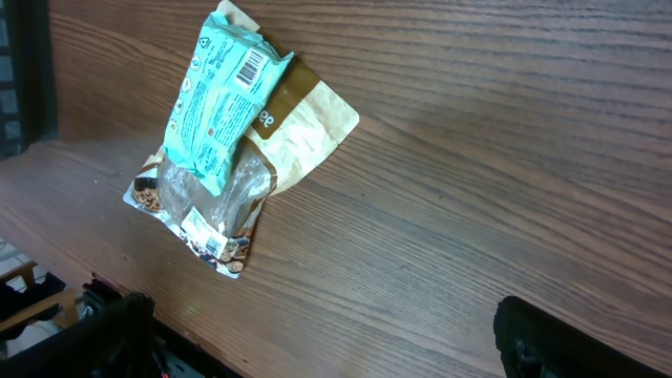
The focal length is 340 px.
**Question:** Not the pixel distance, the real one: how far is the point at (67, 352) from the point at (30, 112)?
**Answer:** ~47.1 cm

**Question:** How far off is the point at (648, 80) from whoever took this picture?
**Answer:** ~18.7 cm

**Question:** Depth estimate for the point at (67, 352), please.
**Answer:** ~6.5 cm

